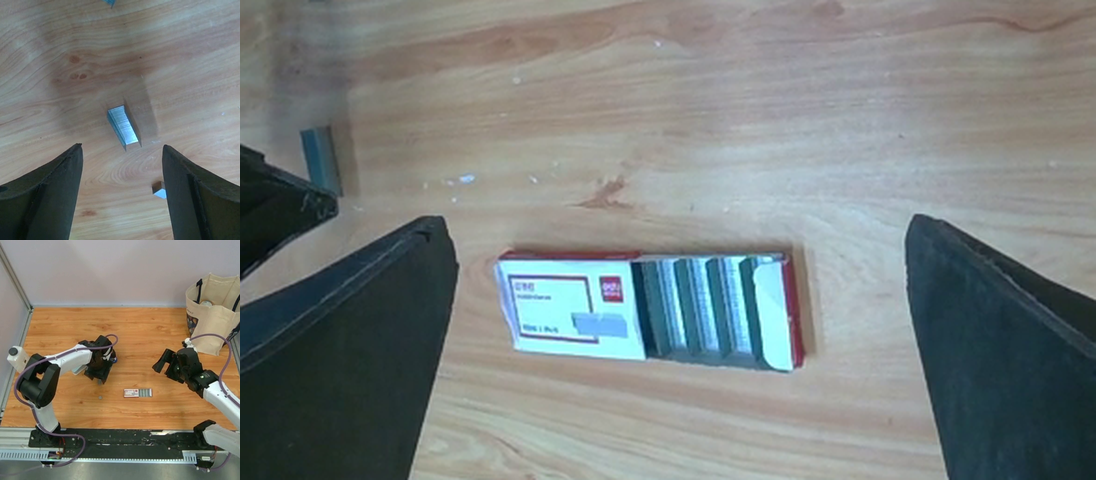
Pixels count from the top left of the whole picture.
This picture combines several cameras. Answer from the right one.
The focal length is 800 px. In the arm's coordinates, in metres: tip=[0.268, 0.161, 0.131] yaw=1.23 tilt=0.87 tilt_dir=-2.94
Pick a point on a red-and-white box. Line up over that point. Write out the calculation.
Red-and-white box: at (653, 310)
Going straight down, the gripper lands at: (862, 147)
Offset right in the image ≈ -0.076 m
Offset up in the image ≈ -0.066 m
Image right, in the arm's axes = (cos(yaw), sin(yaw)) = (cos(1.23), sin(1.23)) = (0.334, 0.942)
Image up, in the arm's axes = (-sin(yaw), cos(yaw)) = (-0.942, 0.334)
Move = offset right · image right + offset up · image up = -0.076 · (0.334, 0.942) + (-0.066) · (-0.942, 0.334) = (0.037, -0.094) m
New position = tip + move = (0.268, 0.161) + (0.037, -0.094) = (0.305, 0.067) m
Length of the move = √(0.037² + (-0.094)²) = 0.101 m
Lined up to begin with (within 0.02 m)? 0.101 ≥ 0.02, so no
